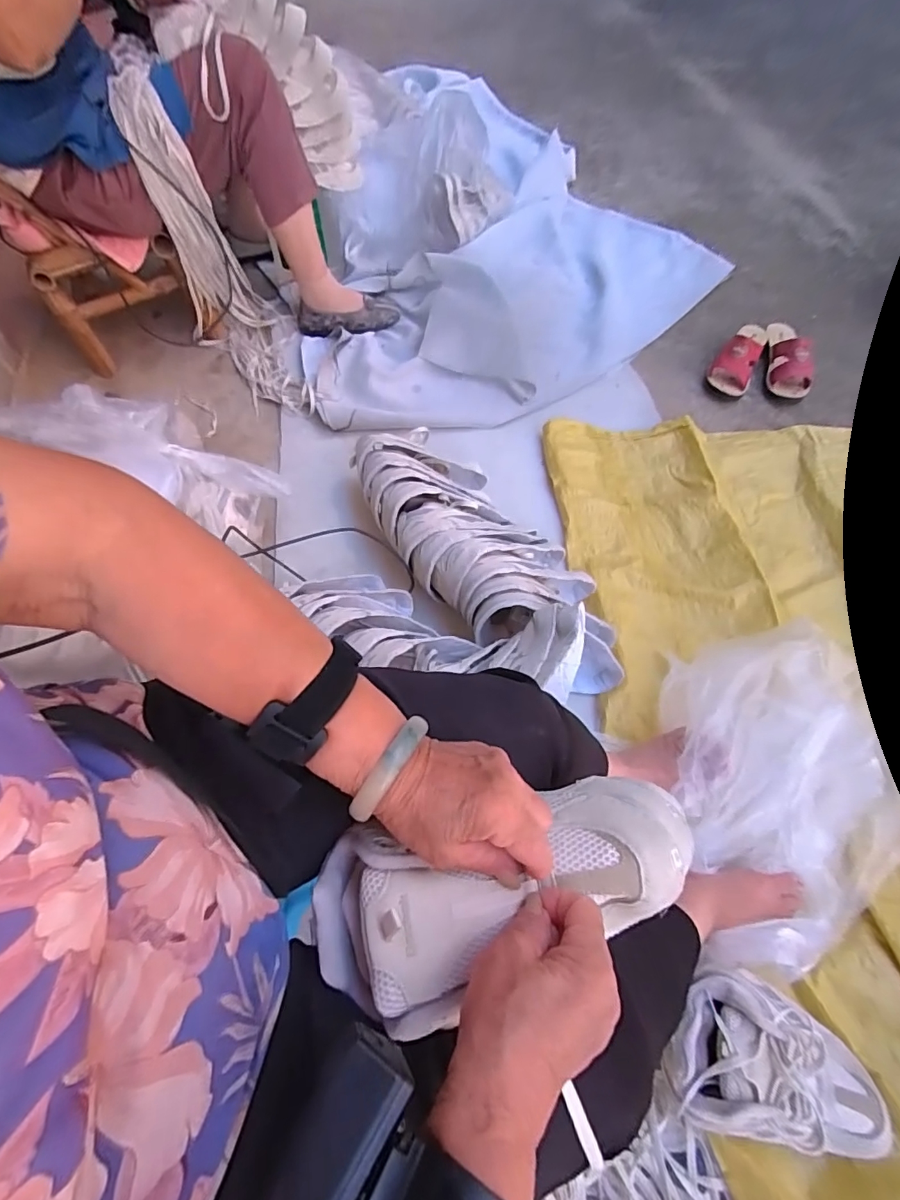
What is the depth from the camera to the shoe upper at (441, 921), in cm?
32.2
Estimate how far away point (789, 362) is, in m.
1.060
